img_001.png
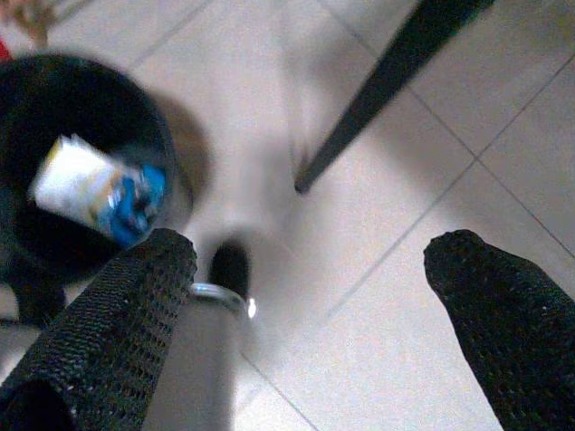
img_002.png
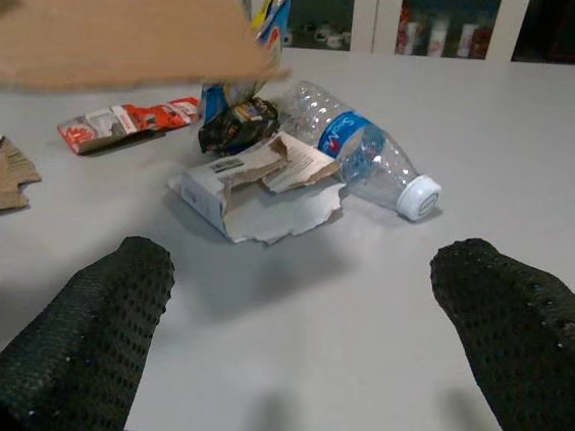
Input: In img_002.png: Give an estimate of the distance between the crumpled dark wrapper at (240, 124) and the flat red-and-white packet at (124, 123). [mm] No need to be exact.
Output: 128
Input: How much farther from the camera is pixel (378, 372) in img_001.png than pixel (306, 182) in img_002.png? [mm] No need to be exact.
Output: 316
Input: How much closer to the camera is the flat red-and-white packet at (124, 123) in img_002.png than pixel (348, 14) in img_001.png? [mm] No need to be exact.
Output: 240
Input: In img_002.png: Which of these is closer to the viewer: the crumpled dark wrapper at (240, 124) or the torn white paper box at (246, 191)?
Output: torn white paper box
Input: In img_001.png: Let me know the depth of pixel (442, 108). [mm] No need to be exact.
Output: 651
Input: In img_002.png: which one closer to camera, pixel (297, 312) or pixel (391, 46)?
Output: pixel (297, 312)
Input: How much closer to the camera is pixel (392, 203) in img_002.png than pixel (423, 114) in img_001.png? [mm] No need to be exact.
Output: 350
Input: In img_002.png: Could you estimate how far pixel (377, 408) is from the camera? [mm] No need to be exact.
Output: 174
